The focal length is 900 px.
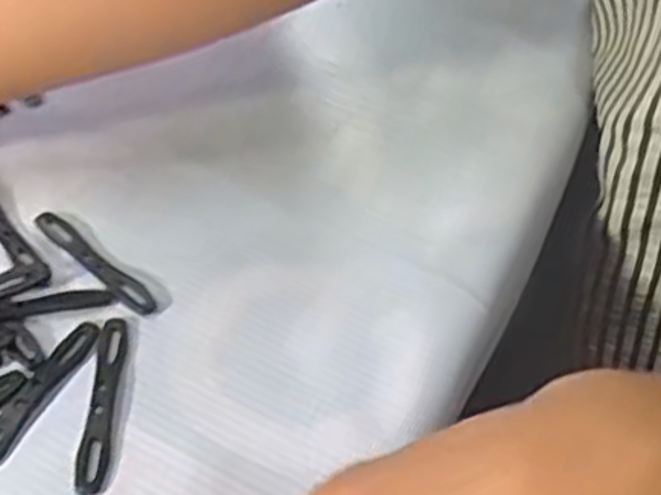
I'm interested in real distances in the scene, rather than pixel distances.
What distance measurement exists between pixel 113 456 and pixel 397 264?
131 millimetres

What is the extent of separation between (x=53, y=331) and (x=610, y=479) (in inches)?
8.40

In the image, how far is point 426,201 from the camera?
38.8 cm

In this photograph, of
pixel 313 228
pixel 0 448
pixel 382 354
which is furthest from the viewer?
pixel 313 228

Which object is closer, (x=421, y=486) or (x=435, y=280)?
(x=421, y=486)

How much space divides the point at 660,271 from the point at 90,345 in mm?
278

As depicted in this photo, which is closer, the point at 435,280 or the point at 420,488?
the point at 420,488

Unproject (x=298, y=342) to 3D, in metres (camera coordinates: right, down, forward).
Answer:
(-0.012, 0.035, 0.337)

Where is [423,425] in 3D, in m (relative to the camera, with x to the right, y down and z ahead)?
(0.033, 0.063, 0.317)

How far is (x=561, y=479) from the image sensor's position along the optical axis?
0.632ft

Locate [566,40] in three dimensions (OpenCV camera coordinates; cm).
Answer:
(12.5, -11.0, 47.4)

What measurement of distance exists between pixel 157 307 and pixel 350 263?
0.256 ft

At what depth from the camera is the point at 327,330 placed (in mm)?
340

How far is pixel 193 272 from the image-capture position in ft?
1.163

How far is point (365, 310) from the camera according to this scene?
348mm

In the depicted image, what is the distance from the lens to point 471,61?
0.450 m

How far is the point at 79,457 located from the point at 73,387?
0.027 m

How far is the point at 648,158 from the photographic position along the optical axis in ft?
1.282

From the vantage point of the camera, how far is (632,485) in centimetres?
19.1

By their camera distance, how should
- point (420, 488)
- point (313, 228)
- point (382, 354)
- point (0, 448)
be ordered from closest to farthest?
1. point (420, 488)
2. point (0, 448)
3. point (382, 354)
4. point (313, 228)

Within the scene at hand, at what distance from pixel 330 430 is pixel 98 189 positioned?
148 mm

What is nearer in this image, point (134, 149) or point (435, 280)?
point (435, 280)

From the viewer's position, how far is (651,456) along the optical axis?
0.192 m
